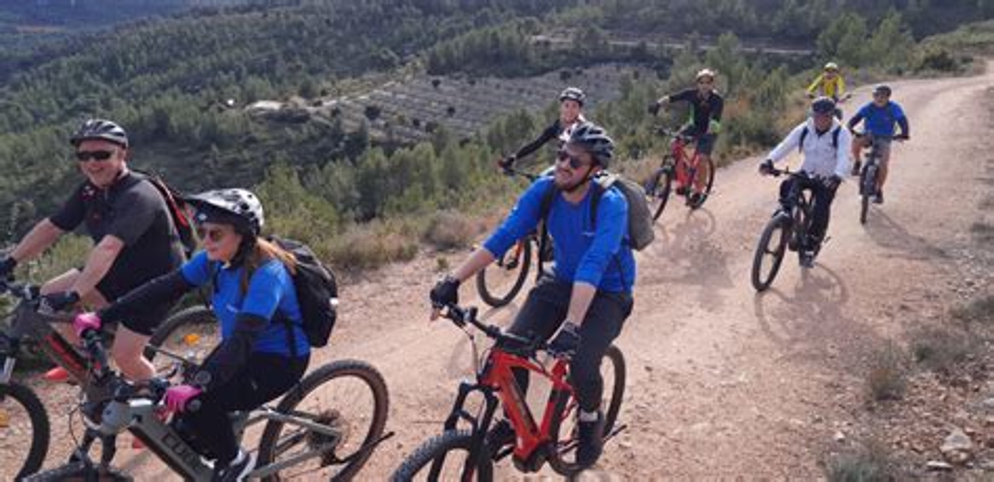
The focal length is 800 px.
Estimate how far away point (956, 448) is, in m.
6.31
